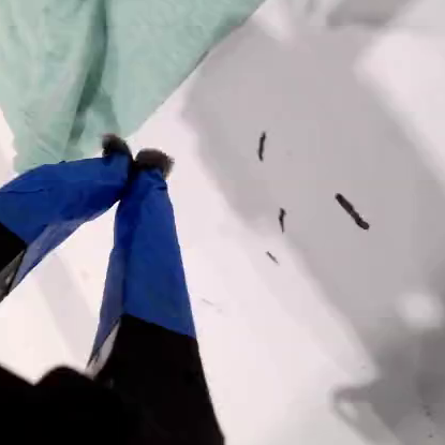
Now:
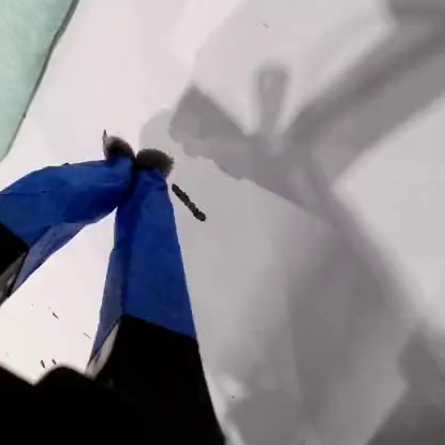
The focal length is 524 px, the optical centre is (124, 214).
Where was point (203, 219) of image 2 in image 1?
[366, 227]
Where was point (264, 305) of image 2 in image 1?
[419, 310]
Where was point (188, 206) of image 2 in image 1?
[351, 215]
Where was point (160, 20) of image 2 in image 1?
[351, 37]
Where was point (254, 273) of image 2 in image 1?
[414, 282]
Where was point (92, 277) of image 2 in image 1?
[223, 260]
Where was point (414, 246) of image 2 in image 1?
out of view
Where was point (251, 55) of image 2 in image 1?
out of view
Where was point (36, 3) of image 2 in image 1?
out of view
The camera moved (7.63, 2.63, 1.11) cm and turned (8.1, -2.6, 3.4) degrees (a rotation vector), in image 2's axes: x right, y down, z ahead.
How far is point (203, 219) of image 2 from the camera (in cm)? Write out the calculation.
Same point in image 1: (366, 227)
Lens distortion: small
Corrected for the turn = (366, 227) rotated by (-8.1, 2.6, -3.4) degrees = (401, 287)
Shift in x = 401 − 203 = 198 px
Pixels from centre = 401 − 124 = 277 px
Depth = (focal length × move right − pixels from centre × move ahead) / shift = (524 × 7.63 − 277 × 1.11) / 198 = (3998.12 − 307.47) / 198 = 3690.65 / 198 = 18.6 cm
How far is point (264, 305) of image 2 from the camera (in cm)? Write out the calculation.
Same point in image 1: (419, 310)
Lens distortion: small
Corrected for the turn = (419, 310) rotated by (-8.1, 2.6, -3.4) degrees = (470, 373)
Shift in x = 470 − 264 = 206 px
Pixels from centre = 470 − 124 = 346 px
Depth = (focal length × move right − pixels from centre × move ahead) / shift = (524 × 7.63 − 346 × 1.11) / 206 = (3998.12 − 384.06) / 206 = 3614.06 / 206 = 17.5 cm
